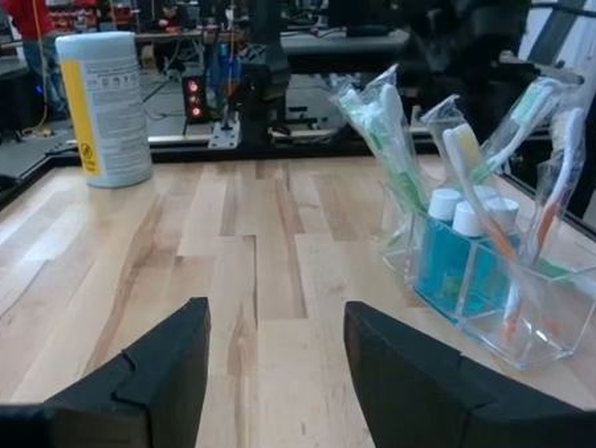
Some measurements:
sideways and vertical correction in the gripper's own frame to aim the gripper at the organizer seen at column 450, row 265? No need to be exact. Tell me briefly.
You'd move 7 inches right and 3 inches down.
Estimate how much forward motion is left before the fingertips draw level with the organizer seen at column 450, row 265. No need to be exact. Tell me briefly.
Estimated 9 inches.
